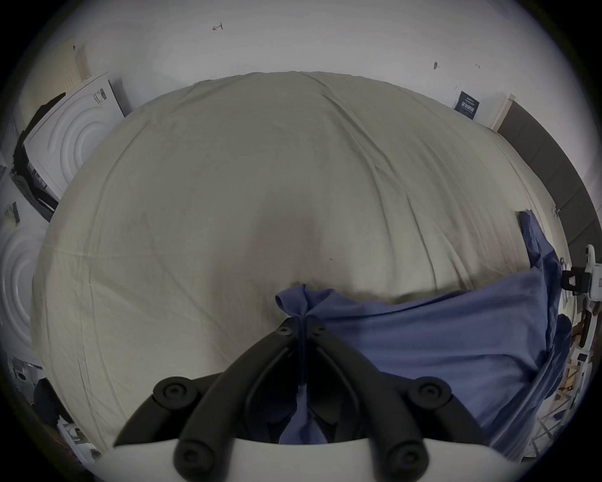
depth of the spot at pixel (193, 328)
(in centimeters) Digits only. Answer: 10.3
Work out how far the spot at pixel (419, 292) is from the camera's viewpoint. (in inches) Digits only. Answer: 4.6
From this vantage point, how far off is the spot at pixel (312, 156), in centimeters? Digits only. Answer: 18.1
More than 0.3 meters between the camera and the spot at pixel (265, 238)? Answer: no
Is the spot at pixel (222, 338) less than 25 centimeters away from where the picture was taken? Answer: yes
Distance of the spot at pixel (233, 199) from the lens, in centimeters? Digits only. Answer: 15.2
